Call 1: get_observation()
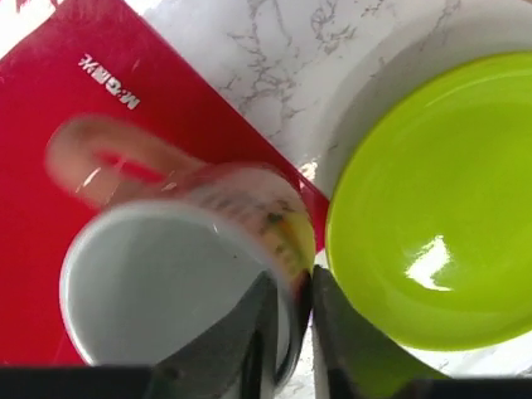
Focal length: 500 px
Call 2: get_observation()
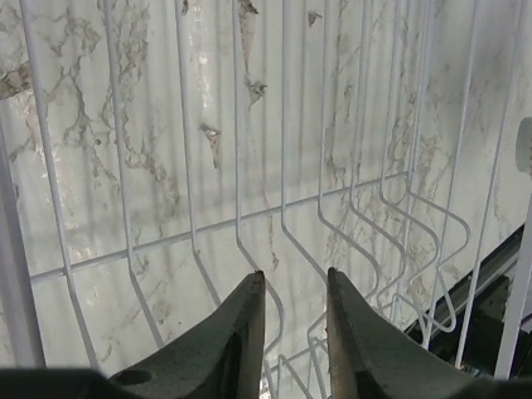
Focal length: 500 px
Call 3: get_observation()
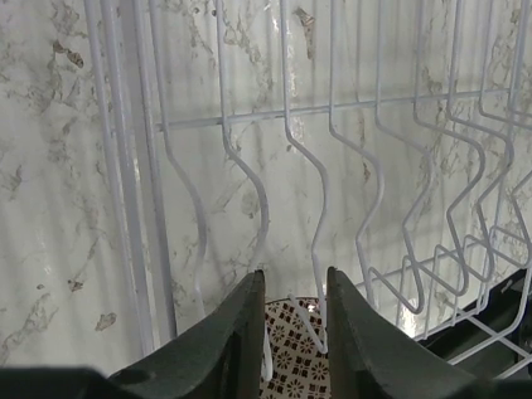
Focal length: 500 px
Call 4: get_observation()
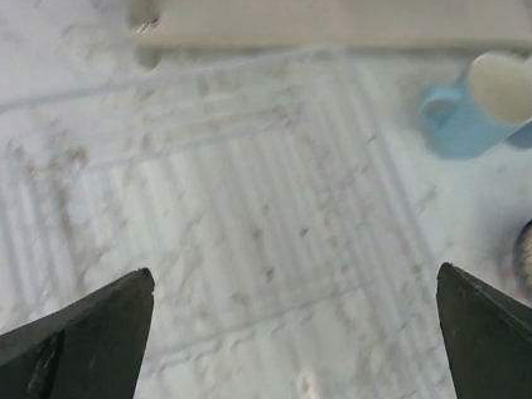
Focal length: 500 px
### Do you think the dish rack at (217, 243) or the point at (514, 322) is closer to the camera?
the point at (514, 322)

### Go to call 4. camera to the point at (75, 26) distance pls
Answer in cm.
55.2 cm

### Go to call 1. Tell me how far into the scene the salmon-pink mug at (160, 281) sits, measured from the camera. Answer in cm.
17.1 cm

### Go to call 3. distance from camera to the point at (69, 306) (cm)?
22.8 cm

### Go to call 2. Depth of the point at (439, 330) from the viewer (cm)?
52.2 cm

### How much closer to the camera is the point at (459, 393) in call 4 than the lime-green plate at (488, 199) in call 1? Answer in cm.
10.0 cm

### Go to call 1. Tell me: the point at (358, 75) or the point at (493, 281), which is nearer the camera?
the point at (358, 75)

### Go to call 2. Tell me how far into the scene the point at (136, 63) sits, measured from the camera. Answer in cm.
22.7 cm

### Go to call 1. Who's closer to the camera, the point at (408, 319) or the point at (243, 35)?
the point at (243, 35)

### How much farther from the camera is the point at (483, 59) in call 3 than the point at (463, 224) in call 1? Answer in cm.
11.1 cm

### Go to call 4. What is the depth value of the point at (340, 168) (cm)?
54.0 cm

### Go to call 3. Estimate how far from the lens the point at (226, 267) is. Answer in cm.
26.9 cm

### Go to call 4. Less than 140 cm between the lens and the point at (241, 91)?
yes

